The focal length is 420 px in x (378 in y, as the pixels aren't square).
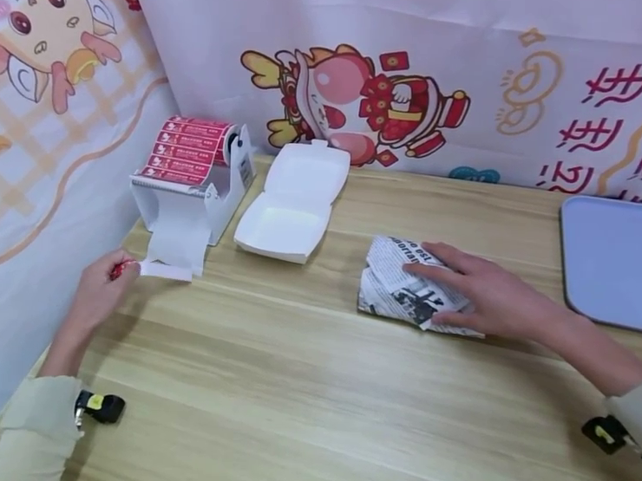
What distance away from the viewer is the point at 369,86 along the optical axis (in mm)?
602

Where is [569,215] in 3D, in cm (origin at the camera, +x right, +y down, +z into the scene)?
(35.4, -4.2, 63.2)

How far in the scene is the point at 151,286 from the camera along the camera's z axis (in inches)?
23.15

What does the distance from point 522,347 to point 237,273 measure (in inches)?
15.12

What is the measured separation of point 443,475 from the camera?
1.489 ft

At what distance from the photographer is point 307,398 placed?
0.51 metres

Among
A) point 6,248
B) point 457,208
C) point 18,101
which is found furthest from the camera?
point 457,208

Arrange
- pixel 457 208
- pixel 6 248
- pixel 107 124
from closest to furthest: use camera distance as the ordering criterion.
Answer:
pixel 6 248 → pixel 107 124 → pixel 457 208

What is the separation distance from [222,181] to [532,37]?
44.8cm

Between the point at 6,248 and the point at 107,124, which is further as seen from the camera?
the point at 107,124

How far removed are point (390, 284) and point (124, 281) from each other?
13.05 inches

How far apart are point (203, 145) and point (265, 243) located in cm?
18.9

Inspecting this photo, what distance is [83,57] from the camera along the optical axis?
0.51 m

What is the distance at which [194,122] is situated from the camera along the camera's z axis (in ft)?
2.03

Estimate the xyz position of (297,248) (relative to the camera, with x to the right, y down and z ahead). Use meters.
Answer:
(-0.033, 0.011, 0.584)

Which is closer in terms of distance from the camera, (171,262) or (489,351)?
(489,351)

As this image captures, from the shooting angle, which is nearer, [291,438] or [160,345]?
[291,438]

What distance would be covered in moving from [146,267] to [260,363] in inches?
8.22

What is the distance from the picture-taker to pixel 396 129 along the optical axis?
666mm

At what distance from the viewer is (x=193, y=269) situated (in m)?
0.59

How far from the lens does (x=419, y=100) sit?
23.85 inches

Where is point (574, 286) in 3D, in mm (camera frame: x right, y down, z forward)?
(322, 64, 571)

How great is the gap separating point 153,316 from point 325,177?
1.139ft
